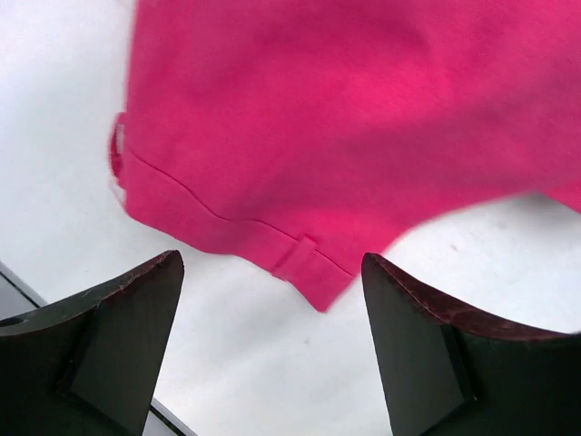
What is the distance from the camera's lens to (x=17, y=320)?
0.078 m

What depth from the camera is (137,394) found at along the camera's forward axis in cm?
10.7

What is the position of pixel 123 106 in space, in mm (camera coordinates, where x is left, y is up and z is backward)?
(107, 76, -236)

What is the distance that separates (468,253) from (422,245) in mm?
35

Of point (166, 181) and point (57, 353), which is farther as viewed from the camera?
point (166, 181)

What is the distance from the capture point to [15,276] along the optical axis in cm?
29.3

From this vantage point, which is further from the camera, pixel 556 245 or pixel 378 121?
pixel 556 245

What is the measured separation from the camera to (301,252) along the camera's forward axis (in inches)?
9.92

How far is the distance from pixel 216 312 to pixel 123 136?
5.91 inches

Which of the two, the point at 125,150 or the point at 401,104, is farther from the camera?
the point at 125,150

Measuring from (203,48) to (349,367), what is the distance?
26.4 centimetres

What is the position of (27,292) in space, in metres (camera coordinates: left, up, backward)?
(0.216, -0.060, -0.298)

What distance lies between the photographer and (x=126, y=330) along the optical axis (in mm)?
99

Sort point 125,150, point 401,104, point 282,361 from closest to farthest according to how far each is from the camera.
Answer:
point 401,104
point 125,150
point 282,361

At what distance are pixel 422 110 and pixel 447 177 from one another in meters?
0.049

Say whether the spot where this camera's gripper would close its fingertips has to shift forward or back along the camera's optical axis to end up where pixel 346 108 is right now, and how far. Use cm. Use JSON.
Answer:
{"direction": "forward", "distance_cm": 5.3}

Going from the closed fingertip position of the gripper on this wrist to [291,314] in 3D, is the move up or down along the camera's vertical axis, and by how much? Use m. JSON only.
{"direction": "down", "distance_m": 0.058}

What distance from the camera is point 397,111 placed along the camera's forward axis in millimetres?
198

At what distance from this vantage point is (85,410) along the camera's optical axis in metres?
0.080

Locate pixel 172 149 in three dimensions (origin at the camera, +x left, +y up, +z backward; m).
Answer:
(0.071, 0.046, -0.228)

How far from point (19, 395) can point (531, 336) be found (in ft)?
0.301

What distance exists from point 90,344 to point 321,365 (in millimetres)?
253

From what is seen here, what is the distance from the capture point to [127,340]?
0.100 m

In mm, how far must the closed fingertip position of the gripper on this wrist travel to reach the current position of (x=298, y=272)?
114

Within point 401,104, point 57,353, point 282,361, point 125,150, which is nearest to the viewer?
point 57,353

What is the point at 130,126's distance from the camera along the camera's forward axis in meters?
0.230

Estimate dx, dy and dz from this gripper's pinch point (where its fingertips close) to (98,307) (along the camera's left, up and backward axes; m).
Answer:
(0.040, -0.004, 0.062)
